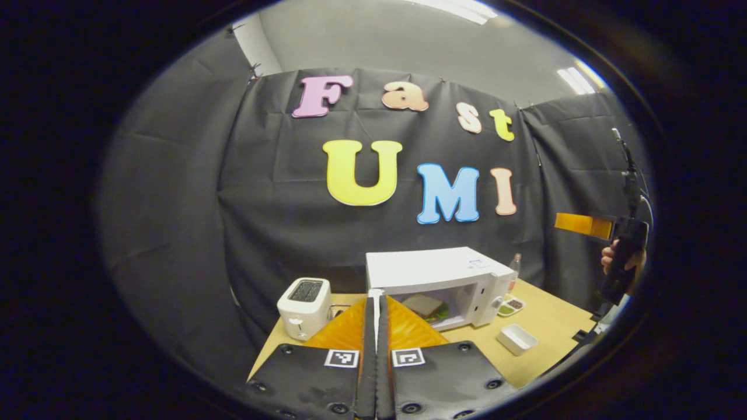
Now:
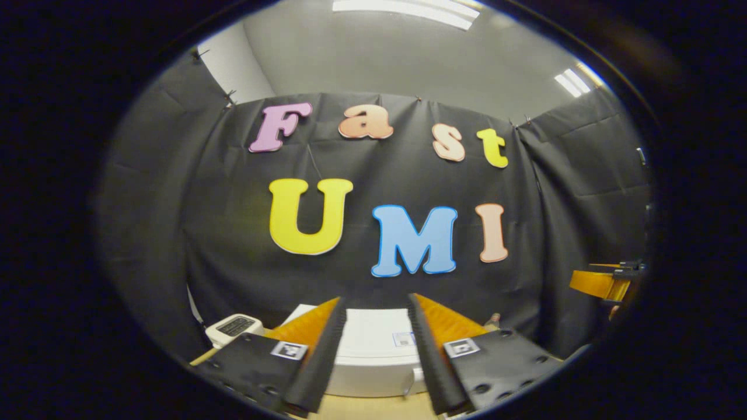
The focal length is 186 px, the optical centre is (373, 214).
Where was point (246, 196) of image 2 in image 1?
[298, 156]
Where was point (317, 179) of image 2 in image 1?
[369, 140]
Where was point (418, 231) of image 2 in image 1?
[451, 185]
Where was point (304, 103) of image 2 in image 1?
[345, 76]
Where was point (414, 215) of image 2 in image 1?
[448, 172]
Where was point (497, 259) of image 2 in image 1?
[508, 213]
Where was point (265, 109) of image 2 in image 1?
[303, 80]
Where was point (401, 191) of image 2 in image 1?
[437, 153]
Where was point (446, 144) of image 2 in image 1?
[468, 119]
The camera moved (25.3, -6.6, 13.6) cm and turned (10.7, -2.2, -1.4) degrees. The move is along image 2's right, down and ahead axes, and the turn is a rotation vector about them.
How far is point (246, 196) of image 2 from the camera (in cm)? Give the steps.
In image 1: (298, 156)
Lens distortion: too large to triangulate
Estimated depth ~ 68.0 cm
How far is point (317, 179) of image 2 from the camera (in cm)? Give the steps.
In image 1: (369, 140)
Lens distortion: too large to triangulate
Estimated depth ~ 74.9 cm
